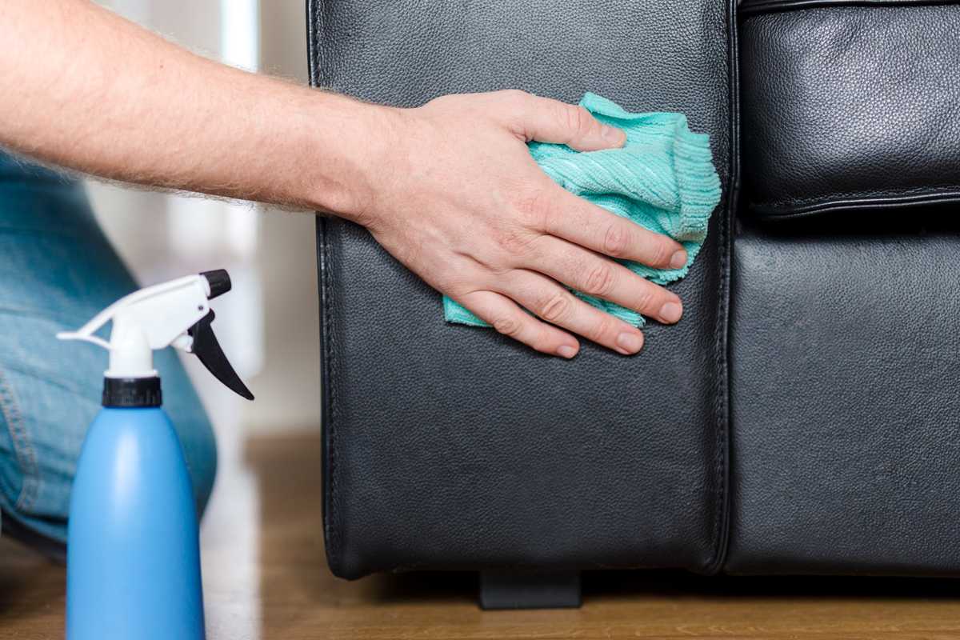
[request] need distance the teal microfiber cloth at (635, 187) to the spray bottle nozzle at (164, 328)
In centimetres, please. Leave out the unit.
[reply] 27.8
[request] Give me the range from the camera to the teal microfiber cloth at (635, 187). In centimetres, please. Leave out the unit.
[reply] 83.6
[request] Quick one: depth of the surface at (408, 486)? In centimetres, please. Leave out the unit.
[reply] 86.1
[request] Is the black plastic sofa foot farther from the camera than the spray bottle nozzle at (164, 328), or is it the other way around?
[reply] black plastic sofa foot
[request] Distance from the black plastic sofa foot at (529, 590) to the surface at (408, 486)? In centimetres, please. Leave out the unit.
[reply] 12.1
